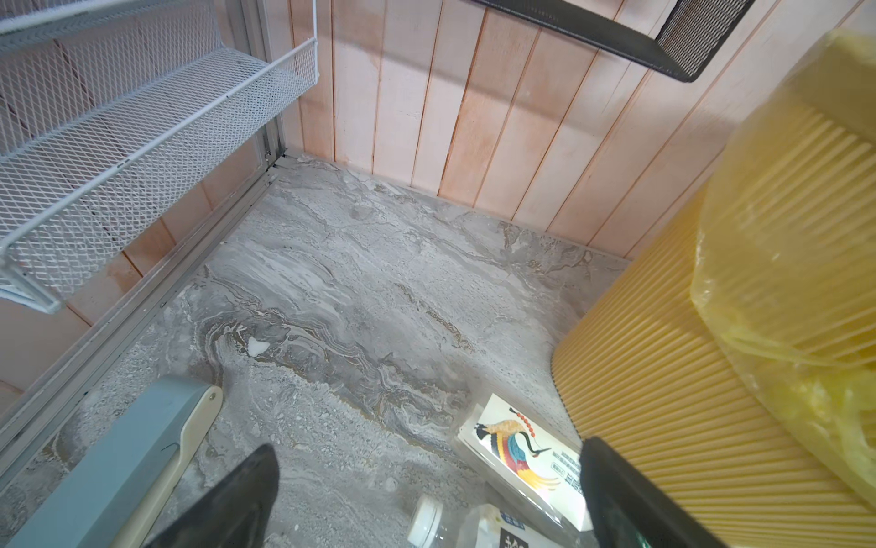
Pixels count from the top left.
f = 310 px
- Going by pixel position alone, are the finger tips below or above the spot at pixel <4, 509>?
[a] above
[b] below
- a
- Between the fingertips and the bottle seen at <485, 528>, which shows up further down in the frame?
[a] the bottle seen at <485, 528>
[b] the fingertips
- a
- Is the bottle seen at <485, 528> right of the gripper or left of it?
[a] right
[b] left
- a
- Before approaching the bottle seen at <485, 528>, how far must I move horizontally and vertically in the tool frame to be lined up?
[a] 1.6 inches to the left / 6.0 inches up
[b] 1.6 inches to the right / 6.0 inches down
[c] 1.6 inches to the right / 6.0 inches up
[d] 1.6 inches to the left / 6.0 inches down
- b
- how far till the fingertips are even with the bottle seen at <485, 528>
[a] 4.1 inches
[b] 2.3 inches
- b
